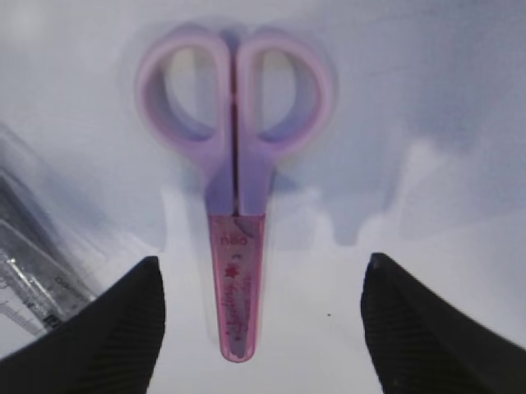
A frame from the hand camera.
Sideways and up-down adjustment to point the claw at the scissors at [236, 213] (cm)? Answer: Left by 0.7cm / up by 1.2cm.
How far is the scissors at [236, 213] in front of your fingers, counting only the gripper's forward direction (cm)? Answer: 1.1cm.
